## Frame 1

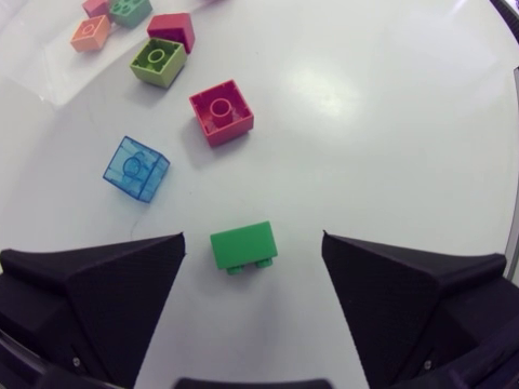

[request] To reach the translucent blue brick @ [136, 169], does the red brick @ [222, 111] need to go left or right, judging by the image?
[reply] left
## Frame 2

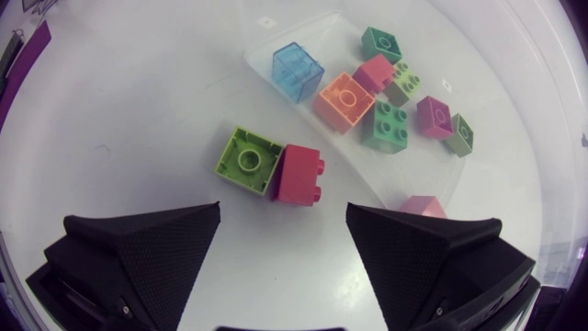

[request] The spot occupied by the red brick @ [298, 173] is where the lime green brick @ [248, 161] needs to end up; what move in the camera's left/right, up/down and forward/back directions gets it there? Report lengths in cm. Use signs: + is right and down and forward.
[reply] [2.9, 0.6, -1.4]
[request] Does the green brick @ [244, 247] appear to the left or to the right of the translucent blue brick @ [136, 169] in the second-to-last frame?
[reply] right
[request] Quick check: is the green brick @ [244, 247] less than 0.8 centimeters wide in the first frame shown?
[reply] No.
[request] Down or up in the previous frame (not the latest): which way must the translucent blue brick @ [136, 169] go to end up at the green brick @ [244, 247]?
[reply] down
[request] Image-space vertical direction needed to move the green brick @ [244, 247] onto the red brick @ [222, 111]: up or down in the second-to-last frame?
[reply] up
